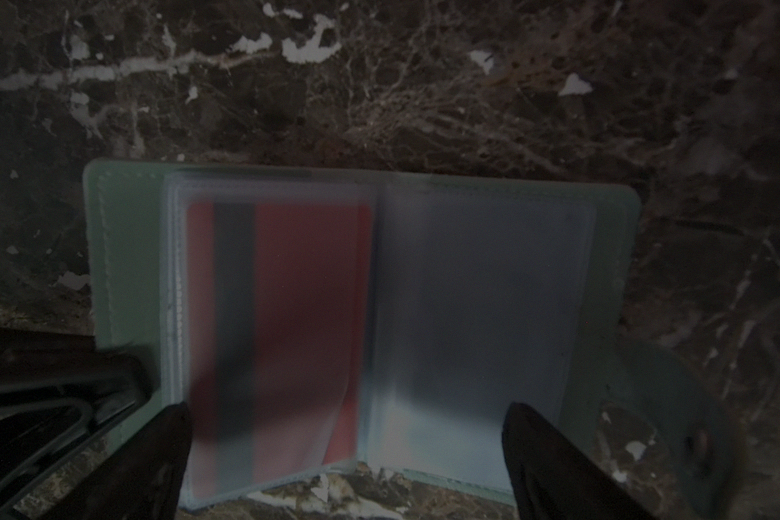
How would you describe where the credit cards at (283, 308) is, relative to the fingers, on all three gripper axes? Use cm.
1.7 cm to the left, 2.4 cm up, 1.7 cm forward
